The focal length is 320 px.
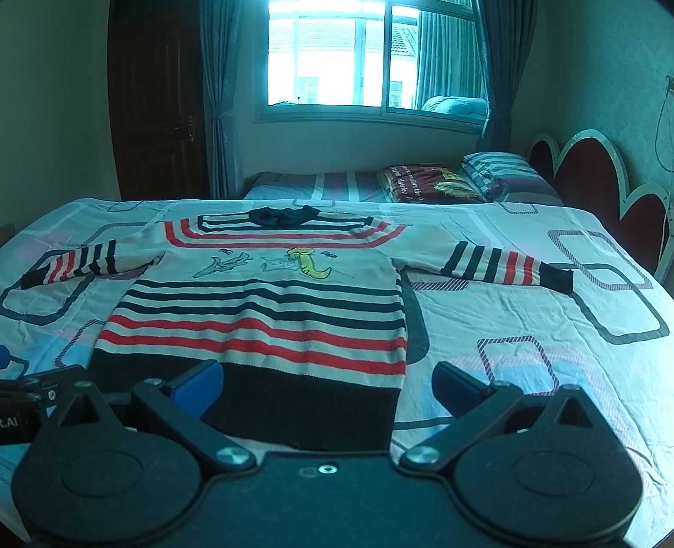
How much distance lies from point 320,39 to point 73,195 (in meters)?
2.021

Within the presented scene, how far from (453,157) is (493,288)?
1.902 meters

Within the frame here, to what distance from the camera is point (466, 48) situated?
7.951ft

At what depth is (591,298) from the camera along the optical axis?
48.4 centimetres

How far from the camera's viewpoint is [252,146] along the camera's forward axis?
2.023 meters

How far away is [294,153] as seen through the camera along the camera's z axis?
2075 millimetres

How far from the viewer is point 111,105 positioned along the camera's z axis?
1764 millimetres

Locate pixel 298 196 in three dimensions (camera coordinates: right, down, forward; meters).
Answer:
(-0.208, -0.422, 1.711)

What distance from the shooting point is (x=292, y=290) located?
0.490 m

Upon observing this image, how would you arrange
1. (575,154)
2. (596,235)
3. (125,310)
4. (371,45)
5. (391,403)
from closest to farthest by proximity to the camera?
(391,403)
(125,310)
(596,235)
(575,154)
(371,45)

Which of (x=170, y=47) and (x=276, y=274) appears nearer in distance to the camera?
(x=276, y=274)

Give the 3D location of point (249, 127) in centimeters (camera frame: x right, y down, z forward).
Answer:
(-58.7, -99.6, 195.9)

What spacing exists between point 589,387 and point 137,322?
0.669m

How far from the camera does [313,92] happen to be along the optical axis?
1995mm

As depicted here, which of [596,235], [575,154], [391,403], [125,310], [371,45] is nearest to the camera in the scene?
[391,403]

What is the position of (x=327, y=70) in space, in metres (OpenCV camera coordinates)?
(-0.065, -1.415, 1.921)

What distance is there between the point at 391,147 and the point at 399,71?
1.181 meters

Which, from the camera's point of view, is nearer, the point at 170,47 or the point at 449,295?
the point at 449,295

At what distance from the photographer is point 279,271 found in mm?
536

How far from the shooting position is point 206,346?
15.12 inches

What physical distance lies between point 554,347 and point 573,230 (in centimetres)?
51.6

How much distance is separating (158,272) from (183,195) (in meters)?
1.898

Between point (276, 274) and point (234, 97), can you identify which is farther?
point (234, 97)
